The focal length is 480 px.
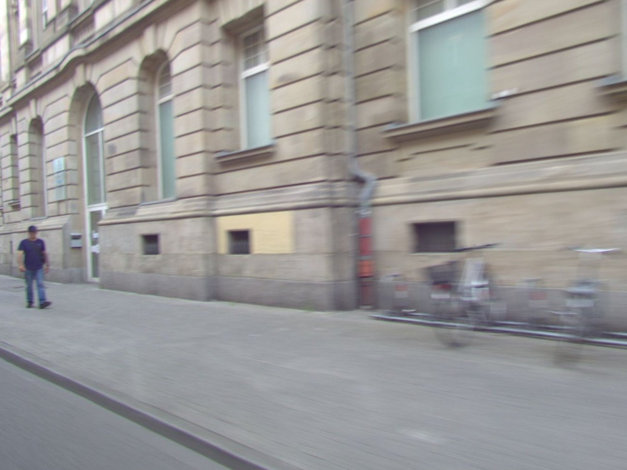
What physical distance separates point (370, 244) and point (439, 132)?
2.08 metres

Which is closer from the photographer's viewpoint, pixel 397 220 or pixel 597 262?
pixel 597 262

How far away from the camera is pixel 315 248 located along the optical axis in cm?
831

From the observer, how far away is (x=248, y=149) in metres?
10.5

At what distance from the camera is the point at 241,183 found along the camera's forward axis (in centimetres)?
1012

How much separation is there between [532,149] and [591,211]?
47.5 inches

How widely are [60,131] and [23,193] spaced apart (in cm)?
440

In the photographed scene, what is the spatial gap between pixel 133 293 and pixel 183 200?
9.43 ft

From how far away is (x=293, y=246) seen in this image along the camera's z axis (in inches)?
342

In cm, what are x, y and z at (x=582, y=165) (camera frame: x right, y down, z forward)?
(346, -87, 605)

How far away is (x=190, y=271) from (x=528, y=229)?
6969 millimetres

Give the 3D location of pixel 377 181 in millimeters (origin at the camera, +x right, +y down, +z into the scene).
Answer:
(1129, -911, 8375)

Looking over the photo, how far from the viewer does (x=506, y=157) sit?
6.84 m

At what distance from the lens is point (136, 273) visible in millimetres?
12274

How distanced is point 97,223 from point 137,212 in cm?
480

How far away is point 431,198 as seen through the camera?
7377 mm

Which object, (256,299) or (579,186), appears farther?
(256,299)

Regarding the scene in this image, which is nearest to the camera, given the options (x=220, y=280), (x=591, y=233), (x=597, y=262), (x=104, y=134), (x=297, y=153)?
(x=597, y=262)

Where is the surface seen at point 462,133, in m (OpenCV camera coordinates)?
(2.31, -1.53, 7.39)

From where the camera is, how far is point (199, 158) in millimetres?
10692

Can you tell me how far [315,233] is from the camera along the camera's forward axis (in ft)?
27.2

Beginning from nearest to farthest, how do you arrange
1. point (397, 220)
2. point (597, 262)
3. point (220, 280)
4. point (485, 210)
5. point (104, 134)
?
point (597, 262)
point (485, 210)
point (397, 220)
point (220, 280)
point (104, 134)

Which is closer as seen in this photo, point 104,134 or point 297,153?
point 297,153
